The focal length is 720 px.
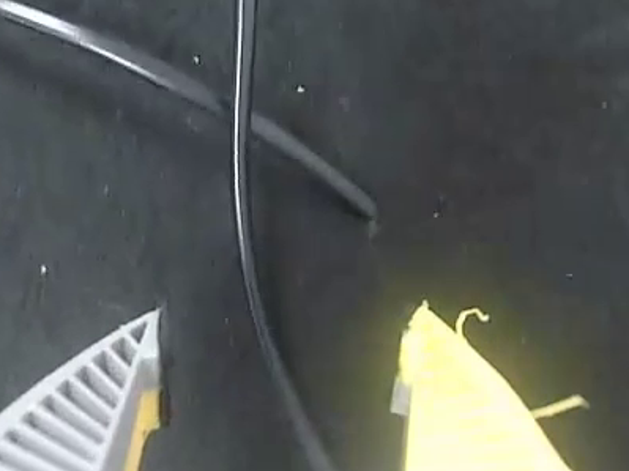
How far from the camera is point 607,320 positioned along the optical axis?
19.5 cm

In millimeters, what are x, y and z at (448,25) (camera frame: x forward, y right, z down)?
(202, 36, -58)

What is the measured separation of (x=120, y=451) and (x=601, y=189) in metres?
0.153

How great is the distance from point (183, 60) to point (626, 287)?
13.0cm

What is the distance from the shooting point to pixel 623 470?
0.188 m

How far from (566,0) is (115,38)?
127 millimetres

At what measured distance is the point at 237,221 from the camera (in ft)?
0.577

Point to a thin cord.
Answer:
[240, 178]

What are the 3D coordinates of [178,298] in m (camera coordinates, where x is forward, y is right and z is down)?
(0.169, -0.032, 0.015)

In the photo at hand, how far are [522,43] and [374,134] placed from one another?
5.2cm

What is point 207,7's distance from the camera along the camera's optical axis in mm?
187

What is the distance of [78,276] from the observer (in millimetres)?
164

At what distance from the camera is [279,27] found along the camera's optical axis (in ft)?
0.624

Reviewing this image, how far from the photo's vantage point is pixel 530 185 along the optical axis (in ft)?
0.648

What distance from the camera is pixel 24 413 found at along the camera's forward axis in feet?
0.314

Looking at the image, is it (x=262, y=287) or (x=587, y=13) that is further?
(x=587, y=13)

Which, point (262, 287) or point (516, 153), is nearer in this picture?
point (262, 287)
